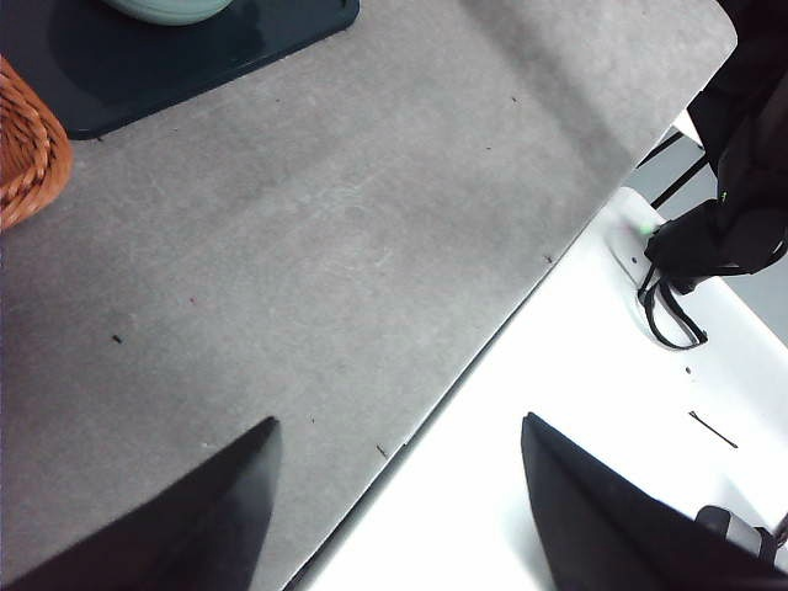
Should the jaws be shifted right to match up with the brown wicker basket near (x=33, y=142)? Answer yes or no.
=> No
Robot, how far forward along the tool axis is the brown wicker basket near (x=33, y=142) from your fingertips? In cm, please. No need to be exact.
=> Approximately 15 centimeters.
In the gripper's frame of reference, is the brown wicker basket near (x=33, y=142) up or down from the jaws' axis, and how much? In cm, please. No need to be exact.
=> 5 centimeters up.
